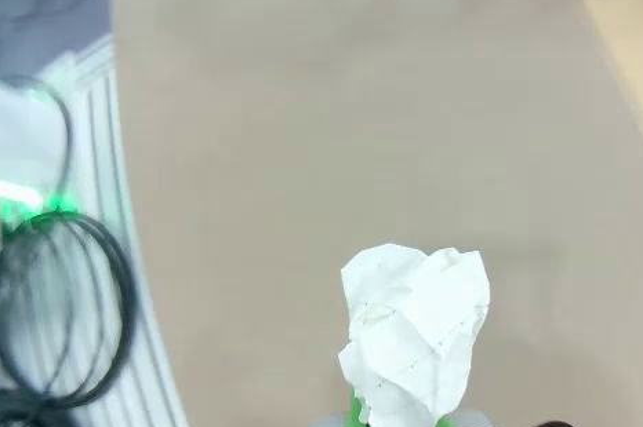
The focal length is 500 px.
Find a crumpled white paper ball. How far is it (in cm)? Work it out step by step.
Pixel: (413, 338)
Endpoints: (338, 354), (471, 359)
Apparent size = √((471 - 338)² + (359 - 354)²) = 133 px
Physical size ≈ 3.0 cm
Distance from the camera = focal length × physical size / apparent size = 500 × 3.0 / 133 = 11.3 cm
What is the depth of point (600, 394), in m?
0.252
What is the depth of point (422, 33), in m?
0.295
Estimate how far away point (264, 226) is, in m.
0.295
